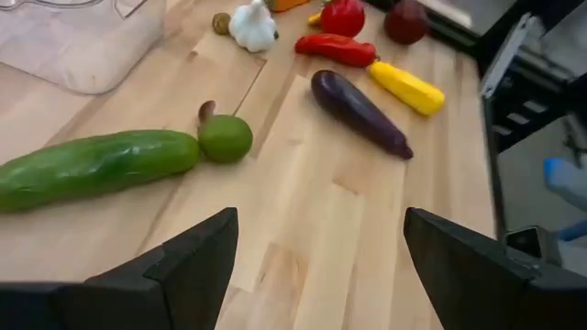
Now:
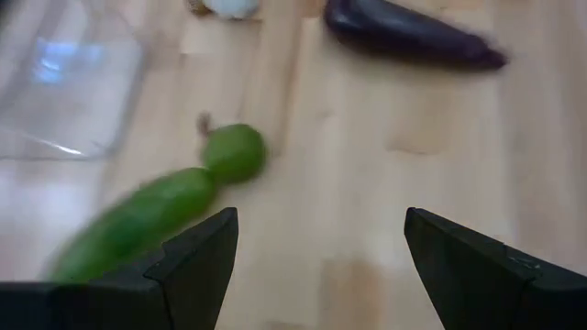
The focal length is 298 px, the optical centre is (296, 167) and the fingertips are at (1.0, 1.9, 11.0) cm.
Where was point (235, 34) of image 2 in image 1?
[242, 59]
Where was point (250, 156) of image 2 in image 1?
[240, 145]
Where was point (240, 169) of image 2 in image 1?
[228, 150]
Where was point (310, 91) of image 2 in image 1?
[289, 122]
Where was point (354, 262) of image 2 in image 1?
[292, 251]
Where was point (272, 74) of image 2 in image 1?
[264, 99]
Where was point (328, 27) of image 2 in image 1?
[312, 88]
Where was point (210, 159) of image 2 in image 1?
[205, 134]
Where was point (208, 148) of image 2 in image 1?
[203, 127]
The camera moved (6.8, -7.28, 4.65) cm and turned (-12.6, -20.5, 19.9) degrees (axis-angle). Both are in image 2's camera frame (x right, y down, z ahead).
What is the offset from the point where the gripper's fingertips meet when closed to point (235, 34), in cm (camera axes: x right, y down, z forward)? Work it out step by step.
In image 1: (242, 59)
Lens distortion: small
Corrected for the turn = (242, 59) rotated by (12.6, 20.5, -19.9) degrees = (299, -9)
Shift in x = 299 - 235 = 64 px
Pixels from centre = 299 - 296 = 3 px
Depth = (focal length * move right - pixels from centre * move ahead) / shift = (298 * 6.8 - 3 * 4.65) / 64 = (2026.4 - 13.95) / 64 = 2012.45 / 64 = 31.4 cm
Right of the camera ≈ -6.5 cm
Down from the camera ≈ -14.2 cm
Offset = (right, down, depth) - fingertips = (-6.5, -14.2, 31.4) - (1.0, 1.9, 11.0) = (-7.5, -16.1, 20.4) cm
Would closing now pinch that exact spot? no
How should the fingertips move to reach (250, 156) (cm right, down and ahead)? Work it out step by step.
In image 1: (240, 145)
Lens distortion: small
Corrected for the turn = (240, 145) rotated by (12.6, 20.5, -19.9) degrees = (330, 81)
Shift in x = 330 - 250 = 80 px
Pixels from centre = 330 - 296 = 34 px
Depth = (focal length * move right - pixels from centre * move ahead) / shift = (298 * 6.8 - 34 * 4.65) / 80 = (2026.4 - 158.1) / 80 = 1868.3 / 80 = 23.4 cm
Right of the camera = (x - centre x) * depth / focal length = (250 - 296) * 23.4 / 298 = -3.6 cm
Down from the camera = (y - centre y) * depth / focal length = (156 - 167) * 23.4 / 298 = -0.9 cm
Offset = (right, down, depth) - fingertips = (-3.6, -0.9, 23.4) - (1.0, 1.9, 11.0) = (-4.6, -2.8, 12.4) cm
Would closing now pinch that exact spot? no
